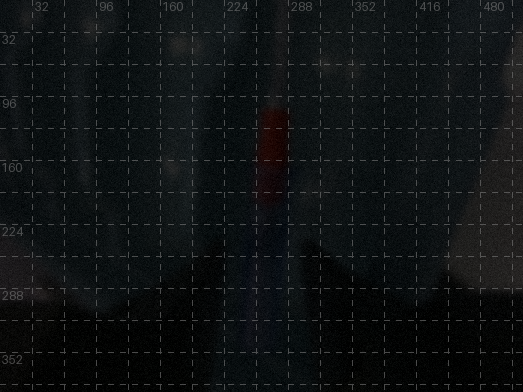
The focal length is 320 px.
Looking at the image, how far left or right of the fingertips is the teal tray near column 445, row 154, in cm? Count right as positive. +6.1
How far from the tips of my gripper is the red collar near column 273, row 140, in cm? 4.9
